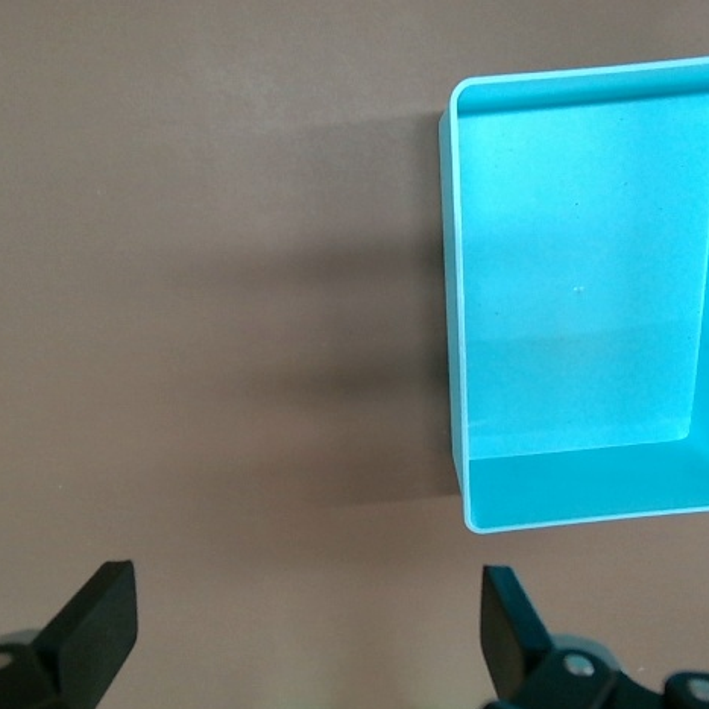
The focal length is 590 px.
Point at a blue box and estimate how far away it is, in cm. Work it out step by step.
Location: (454, 304)
Edges: (635, 65), (653, 514)
Size in the image = √((653 - 635)² + (514 - 65)²) = 449 px
Physical size ≈ 32.3 cm
Depth = focal length · physical size / size in the image = 590 · 32.3 / 449 = 42.4 cm
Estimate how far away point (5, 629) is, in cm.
58.8
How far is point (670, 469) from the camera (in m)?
0.501
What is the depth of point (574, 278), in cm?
49.4
